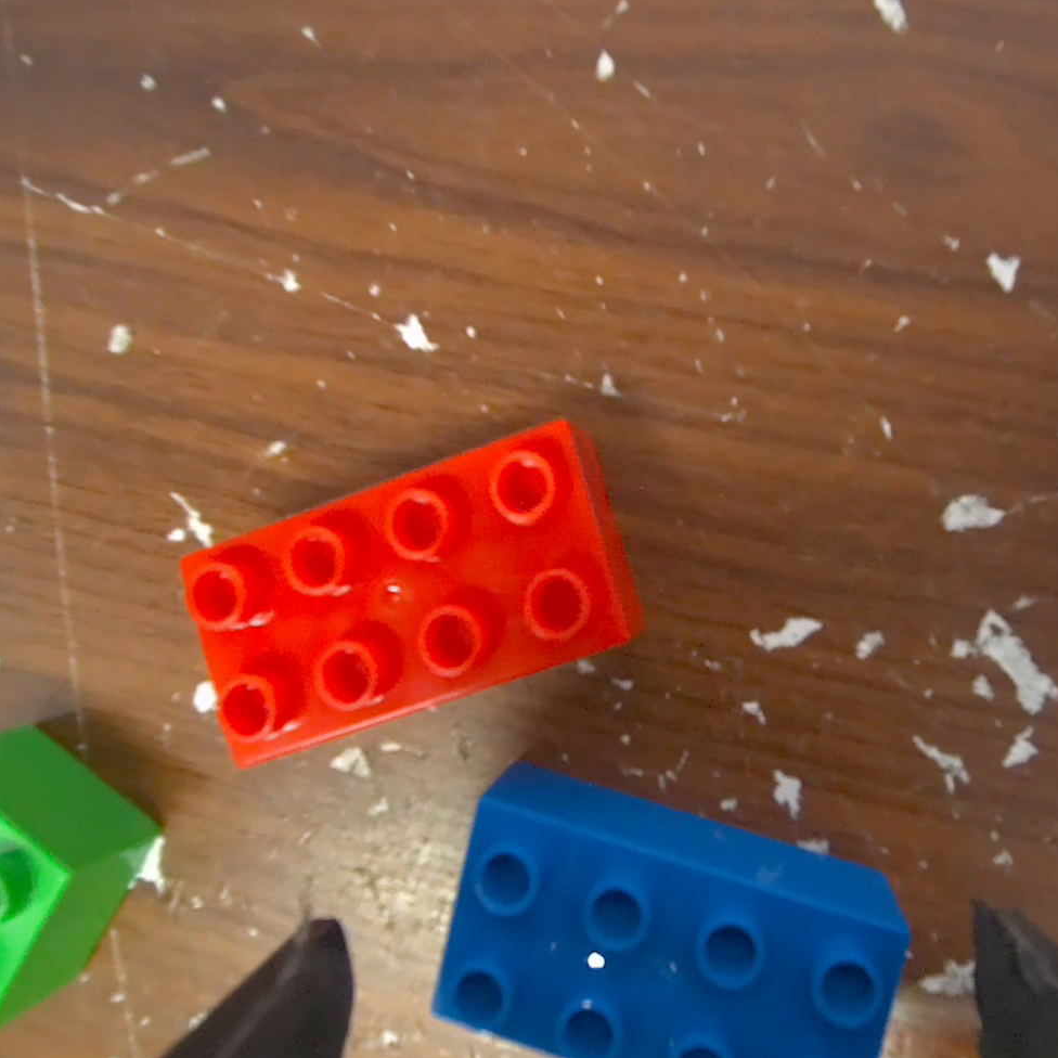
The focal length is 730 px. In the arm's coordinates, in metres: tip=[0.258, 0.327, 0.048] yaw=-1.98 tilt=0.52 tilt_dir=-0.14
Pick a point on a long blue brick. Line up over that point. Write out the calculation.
Long blue brick: pixel (672, 973)
Going straight down, the gripper lands at: (647, 951)
Offset right in the picture ≈ 0.003 m
Offset up in the picture ≈ -0.003 m
Picture right, in the arm's axes = (cos(yaw), sin(yaw)) = (cos(-1.98), sin(-1.98)) = (-0.398, -0.917)
Picture up, in the arm's axes = (-sin(yaw), cos(yaw)) = (0.917, -0.398)
Move = offset right * picture right + offset up * picture up = 0.003 * (-0.398, -0.917) + (-0.003) * (0.917, -0.398) = (-0.004, -0.002) m
Target = tip + move = (0.258, 0.327) + (-0.004, -0.002) = (0.254, 0.325) m
Length of the move = sqrt((-0.004)^2 + (-0.002)^2) = 0.004 m
Lined up already (within 0.02 m)? 0.004 < 0.02, so yes
